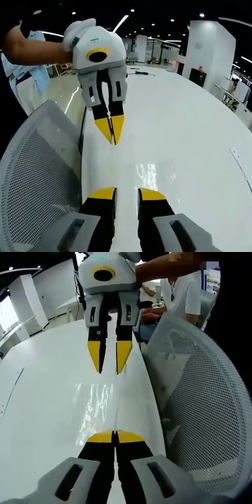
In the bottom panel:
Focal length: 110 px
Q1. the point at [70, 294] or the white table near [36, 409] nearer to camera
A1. The white table near [36, 409], it seems.

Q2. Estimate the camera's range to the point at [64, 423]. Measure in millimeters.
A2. 230mm, roughly.

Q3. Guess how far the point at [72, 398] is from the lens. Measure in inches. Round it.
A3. Around 11in.

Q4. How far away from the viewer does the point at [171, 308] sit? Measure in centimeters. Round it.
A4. 61cm from the camera.

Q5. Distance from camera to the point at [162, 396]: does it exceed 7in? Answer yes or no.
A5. yes

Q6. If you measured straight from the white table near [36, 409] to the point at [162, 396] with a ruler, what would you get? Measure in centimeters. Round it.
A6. 37cm

